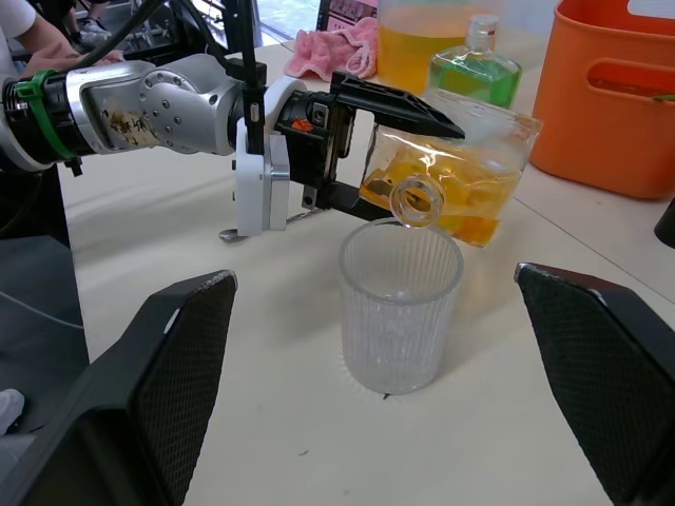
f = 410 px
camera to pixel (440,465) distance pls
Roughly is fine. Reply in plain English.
Depth: 23 cm.
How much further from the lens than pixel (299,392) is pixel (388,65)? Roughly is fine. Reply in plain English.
Roughly 28 cm farther from the camera.
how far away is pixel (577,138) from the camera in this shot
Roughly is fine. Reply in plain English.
Estimated at 39 cm.
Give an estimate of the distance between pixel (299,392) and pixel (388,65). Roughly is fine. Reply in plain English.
It's about 45 cm.
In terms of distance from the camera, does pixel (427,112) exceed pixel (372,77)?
no
